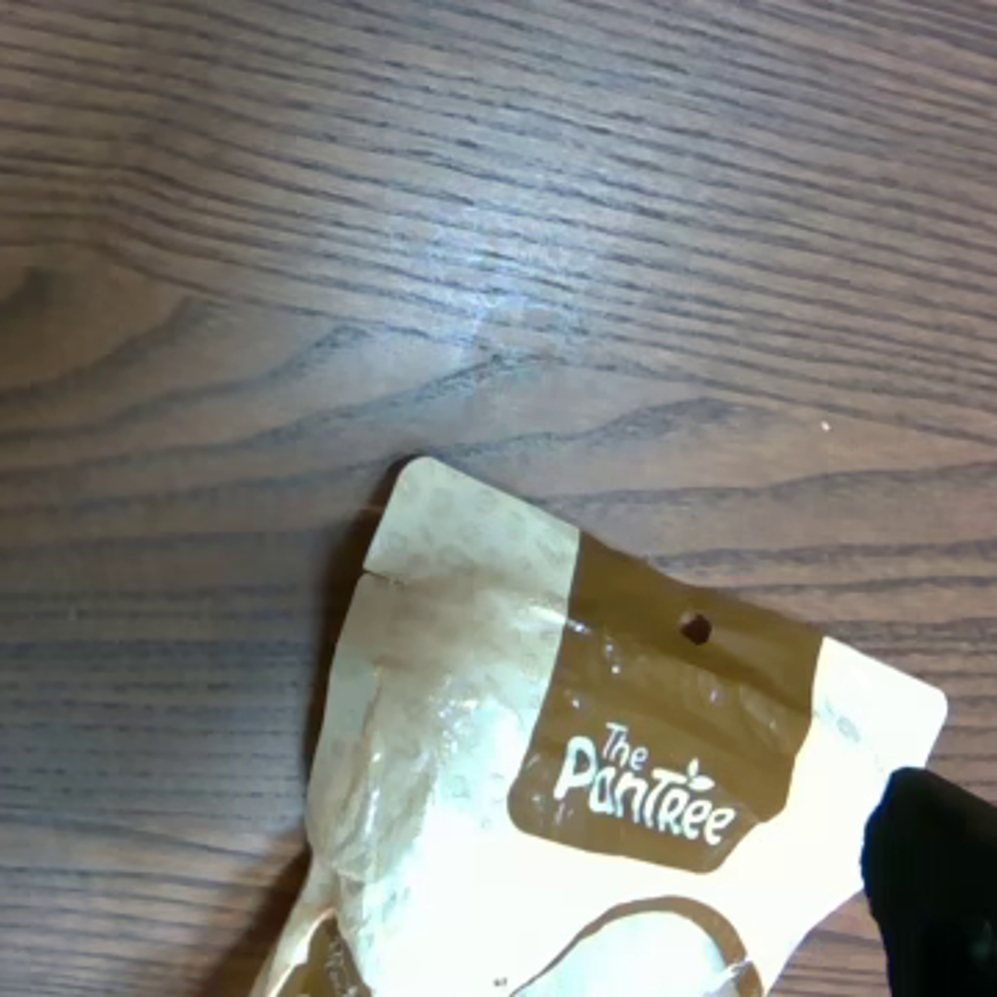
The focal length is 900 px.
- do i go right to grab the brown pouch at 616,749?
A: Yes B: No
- A
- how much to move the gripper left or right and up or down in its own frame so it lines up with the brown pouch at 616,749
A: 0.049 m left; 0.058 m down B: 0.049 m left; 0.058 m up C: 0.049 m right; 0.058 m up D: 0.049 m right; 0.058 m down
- D
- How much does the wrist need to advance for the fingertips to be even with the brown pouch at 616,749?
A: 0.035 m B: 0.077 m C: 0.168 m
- B
